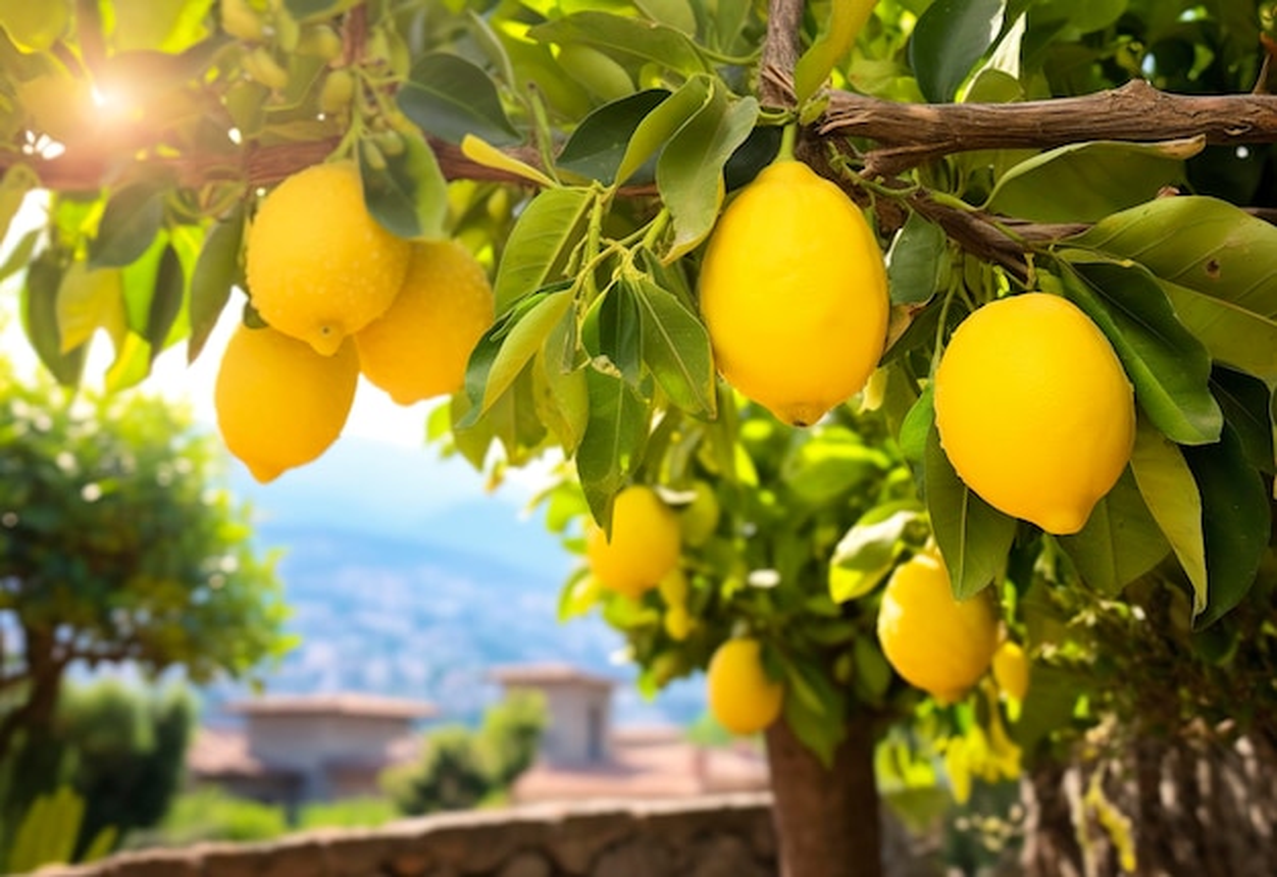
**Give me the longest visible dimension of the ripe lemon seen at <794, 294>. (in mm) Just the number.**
88

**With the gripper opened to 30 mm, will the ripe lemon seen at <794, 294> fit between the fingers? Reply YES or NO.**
NO.

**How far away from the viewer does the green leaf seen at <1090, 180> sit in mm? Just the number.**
611

